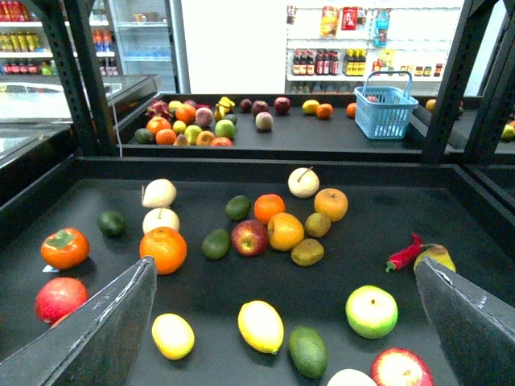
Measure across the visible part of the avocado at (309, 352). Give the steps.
Physical span ~ 5.8 cm
Opposite edges: (289, 352), (327, 352)
Span in pixels = 327 - 289 = 38 px
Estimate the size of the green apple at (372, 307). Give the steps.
Physical span ~ 8.6 cm
Opposite edges: (359, 335), (382, 289)
Span in pixels = sqrt((382 - 359)**2 + (335 - 289)**2) = 51 px
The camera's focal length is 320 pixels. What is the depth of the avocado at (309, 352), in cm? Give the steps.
Depth = focal length * physical span / span in pixels = 320 * 5.8 / 38 = 48.8 cm
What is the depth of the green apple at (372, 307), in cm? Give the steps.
Depth = focal length * physical span / span in pixels = 320 * 8.6 / 51 = 54.0 cm
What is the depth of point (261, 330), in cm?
50.4
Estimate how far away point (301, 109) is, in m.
1.729
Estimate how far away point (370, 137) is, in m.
1.357
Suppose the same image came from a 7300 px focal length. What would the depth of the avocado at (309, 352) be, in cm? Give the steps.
Depth = focal length * physical span / span in pixels = 7300 * 5.8 / 38 = 1114.2 cm
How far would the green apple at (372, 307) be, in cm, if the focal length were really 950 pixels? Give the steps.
Depth = focal length * physical span / span in pixels = 950 * 8.6 / 51 = 160.2 cm
